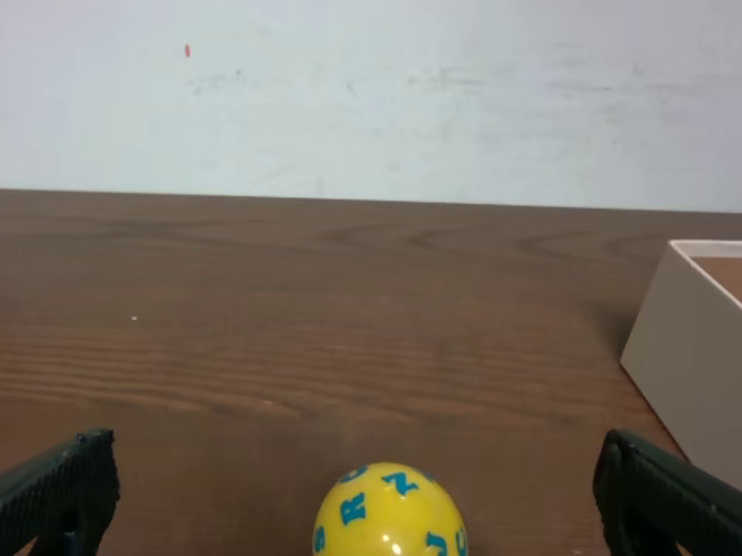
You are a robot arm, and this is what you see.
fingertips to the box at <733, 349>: 0.272m
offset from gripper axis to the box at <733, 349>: right: 0.208m / down: 0.081m
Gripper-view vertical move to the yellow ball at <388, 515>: down
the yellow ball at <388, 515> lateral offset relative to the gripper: right: 0.015m
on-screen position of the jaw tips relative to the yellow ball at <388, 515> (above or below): above
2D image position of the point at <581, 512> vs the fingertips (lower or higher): lower
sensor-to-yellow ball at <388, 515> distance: 0.200m
